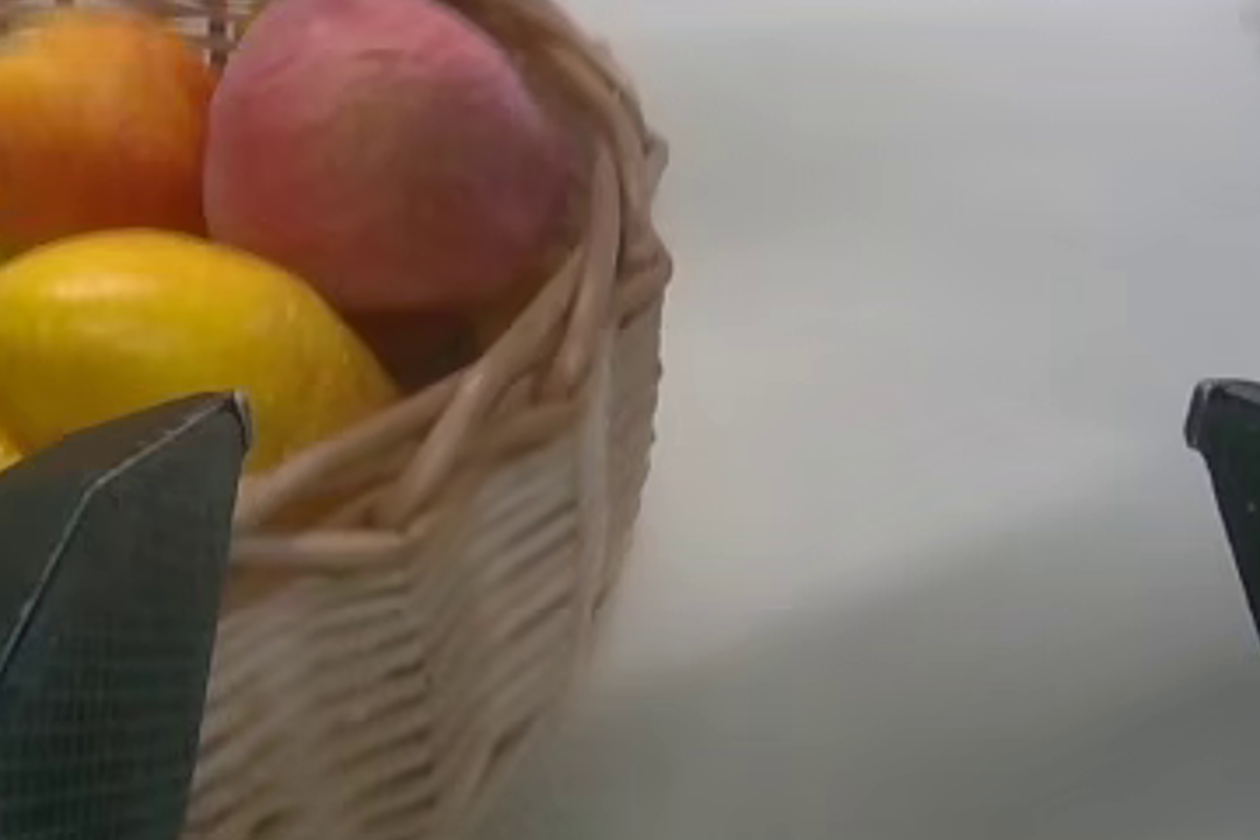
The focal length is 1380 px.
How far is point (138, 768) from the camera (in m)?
0.076
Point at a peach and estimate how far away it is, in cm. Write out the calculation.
Pixel: (393, 162)
Endpoints: (228, 62), (547, 245)
Apparent size = √((547 − 228)² + (245 − 62)²) = 368 px
Real size ≈ 6.2 cm
Distance = focal length × real size ÷ apparent size = 1380 × 6.2 ÷ 368 = 23.2 cm
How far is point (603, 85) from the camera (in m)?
0.239
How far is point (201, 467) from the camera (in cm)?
9.1
